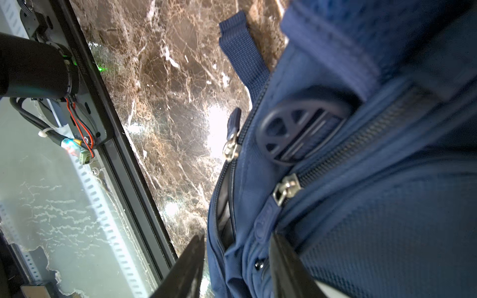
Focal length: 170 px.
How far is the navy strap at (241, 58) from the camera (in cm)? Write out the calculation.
True size ≈ 2.6 cm
Edges: (231, 63), (259, 51)
Size in pixels = √((259 − 231)² + (63 − 51)²) = 30 px
Depth = focal length × true size ÷ size in pixels = 170 × 2.6 ÷ 30 = 14.7 cm
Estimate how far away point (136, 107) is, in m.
0.214
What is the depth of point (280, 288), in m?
0.075
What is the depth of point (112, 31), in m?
0.203
